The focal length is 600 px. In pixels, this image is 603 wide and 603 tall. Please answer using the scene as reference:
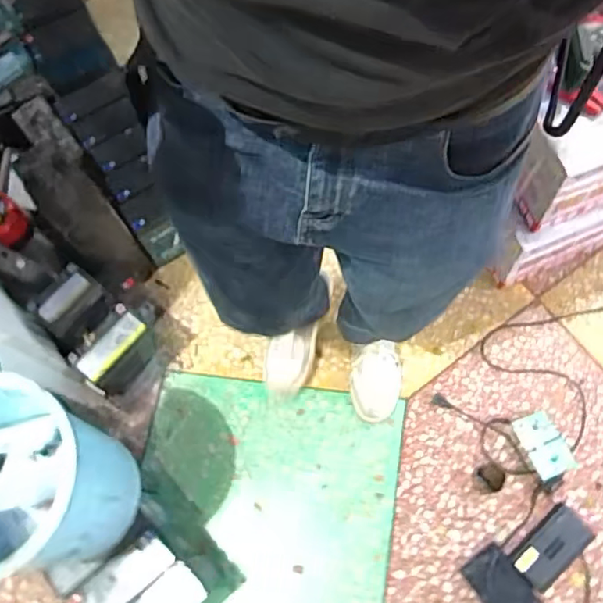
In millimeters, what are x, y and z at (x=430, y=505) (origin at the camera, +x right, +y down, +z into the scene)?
(253, 400, 1145)

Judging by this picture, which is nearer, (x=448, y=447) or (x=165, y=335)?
(x=448, y=447)

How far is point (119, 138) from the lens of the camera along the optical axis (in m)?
1.308

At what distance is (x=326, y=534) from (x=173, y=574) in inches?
11.69

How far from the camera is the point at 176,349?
130.7 cm

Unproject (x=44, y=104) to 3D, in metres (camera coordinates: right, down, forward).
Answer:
(-0.560, -0.431, 1.372)

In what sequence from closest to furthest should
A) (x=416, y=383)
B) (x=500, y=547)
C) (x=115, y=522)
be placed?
1. (x=115, y=522)
2. (x=500, y=547)
3. (x=416, y=383)

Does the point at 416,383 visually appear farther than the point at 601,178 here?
Yes

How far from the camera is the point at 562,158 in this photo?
922 millimetres

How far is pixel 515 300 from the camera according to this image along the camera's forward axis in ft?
4.119

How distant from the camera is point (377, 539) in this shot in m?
1.135

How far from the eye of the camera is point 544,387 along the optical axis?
1.200 metres

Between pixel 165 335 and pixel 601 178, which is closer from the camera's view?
pixel 601 178

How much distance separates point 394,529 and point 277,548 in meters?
0.227

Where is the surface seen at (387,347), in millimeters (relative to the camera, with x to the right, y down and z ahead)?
(174, 93, 1201)

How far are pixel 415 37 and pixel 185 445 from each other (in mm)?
1085

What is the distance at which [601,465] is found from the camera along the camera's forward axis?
1.135m

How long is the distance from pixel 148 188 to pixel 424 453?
2.523 feet

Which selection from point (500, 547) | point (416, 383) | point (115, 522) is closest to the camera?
point (115, 522)

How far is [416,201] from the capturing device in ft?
1.651

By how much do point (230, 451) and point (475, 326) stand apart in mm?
577

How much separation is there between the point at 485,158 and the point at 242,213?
0.213m

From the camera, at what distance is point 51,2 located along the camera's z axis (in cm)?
154.4
